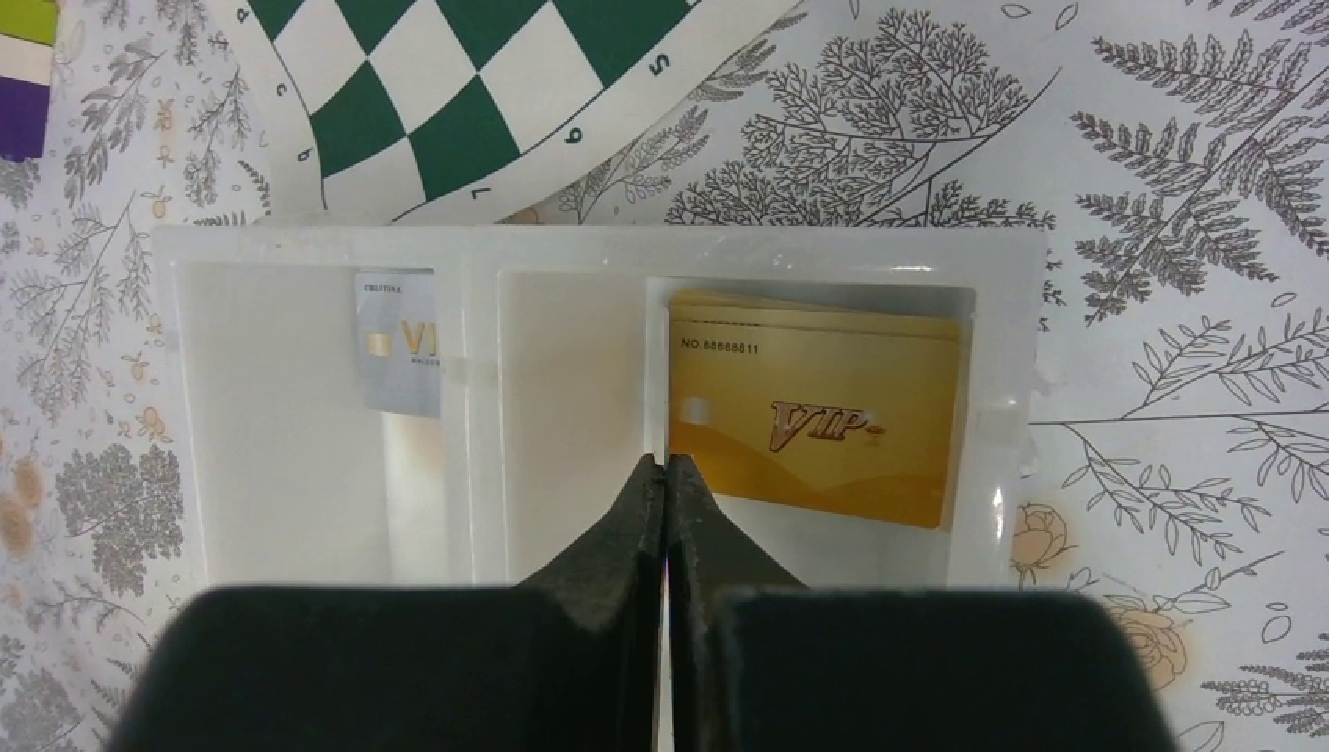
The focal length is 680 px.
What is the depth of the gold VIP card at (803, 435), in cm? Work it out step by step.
True span ≈ 6.0 cm
Endpoints: (795, 505), (819, 306)
Span in the image = sqrt((819 - 795)^2 + (505 - 306)^2) = 200 px
Distance from the camera = focal length * true span / span in the image = 680 * 6.0 / 200 = 20.4 cm
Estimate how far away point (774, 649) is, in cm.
3.1
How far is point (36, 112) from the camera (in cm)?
33.8
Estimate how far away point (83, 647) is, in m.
0.41
